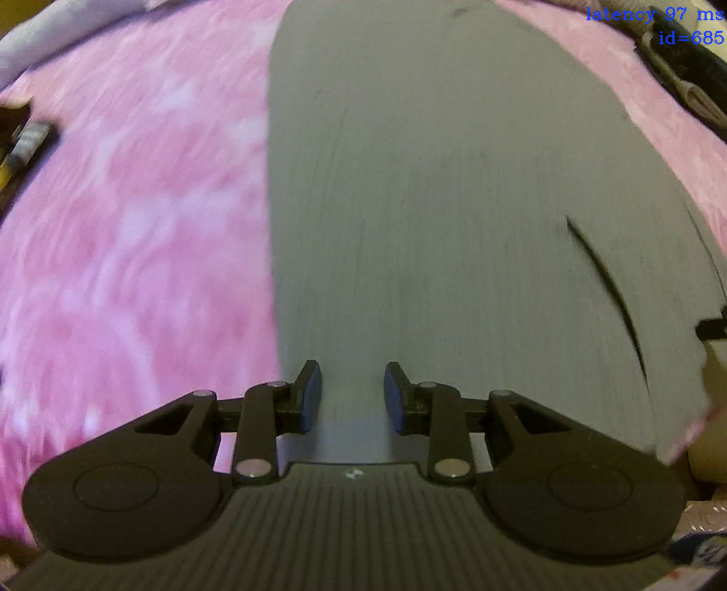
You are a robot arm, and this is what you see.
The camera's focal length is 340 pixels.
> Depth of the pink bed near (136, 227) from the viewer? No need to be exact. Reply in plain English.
Roughly 159 millimetres.
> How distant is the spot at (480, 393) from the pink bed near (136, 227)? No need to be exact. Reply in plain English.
Close to 195 millimetres.
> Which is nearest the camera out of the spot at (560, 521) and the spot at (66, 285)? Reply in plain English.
That would be the spot at (560, 521).
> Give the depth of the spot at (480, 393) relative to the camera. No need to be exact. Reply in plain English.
About 134 millimetres from the camera.
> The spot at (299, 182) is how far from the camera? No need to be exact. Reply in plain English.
166 millimetres, roughly.
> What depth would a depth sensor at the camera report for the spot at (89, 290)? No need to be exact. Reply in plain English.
It's roughly 144 millimetres from the lens.
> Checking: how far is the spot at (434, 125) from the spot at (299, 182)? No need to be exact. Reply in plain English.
Best guess: 94 millimetres.
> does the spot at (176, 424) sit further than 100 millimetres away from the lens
No.
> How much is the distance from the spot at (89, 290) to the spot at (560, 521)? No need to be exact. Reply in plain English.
I'd say 213 millimetres.
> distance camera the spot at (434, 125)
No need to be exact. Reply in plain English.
The camera is 188 millimetres from the spot at (434, 125).
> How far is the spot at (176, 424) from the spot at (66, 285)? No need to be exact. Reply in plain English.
It comes to 143 millimetres.
